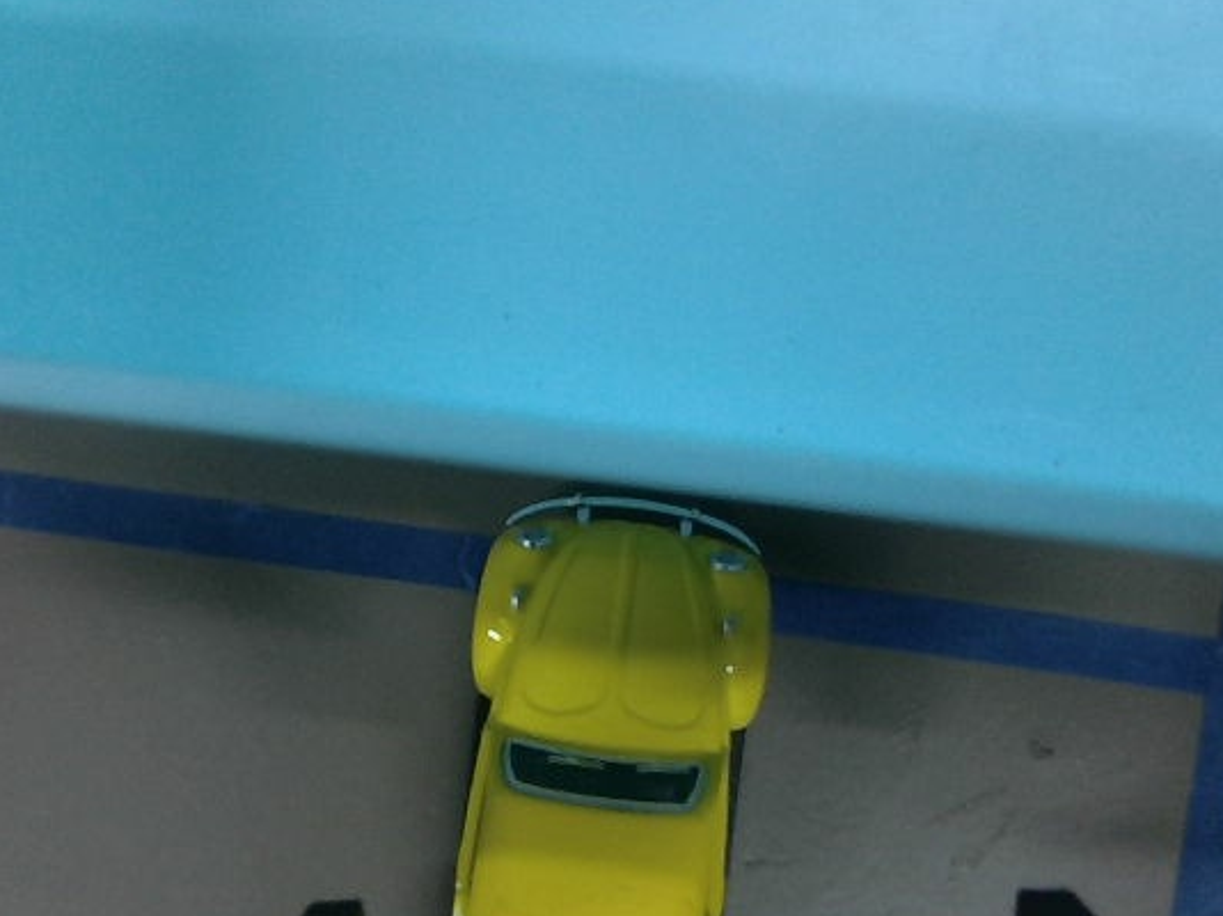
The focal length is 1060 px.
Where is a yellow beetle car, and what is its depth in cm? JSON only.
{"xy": [624, 605], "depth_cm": 16.5}
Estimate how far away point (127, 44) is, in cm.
18.7
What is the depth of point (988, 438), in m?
0.183
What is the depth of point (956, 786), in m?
0.188
